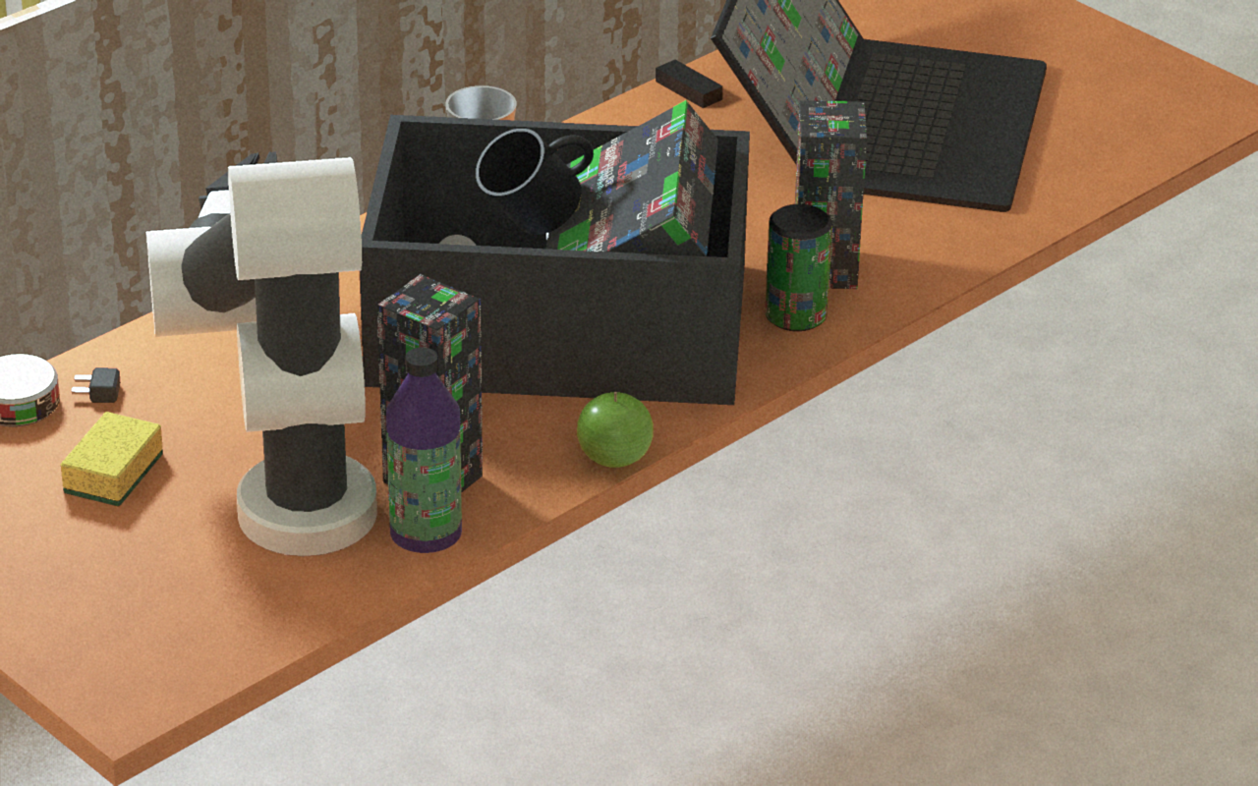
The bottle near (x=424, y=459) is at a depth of 324 cm.
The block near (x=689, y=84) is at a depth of 401 cm.
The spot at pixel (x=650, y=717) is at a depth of 415 cm.
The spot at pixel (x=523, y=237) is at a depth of 370 cm.
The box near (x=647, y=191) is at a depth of 348 cm.
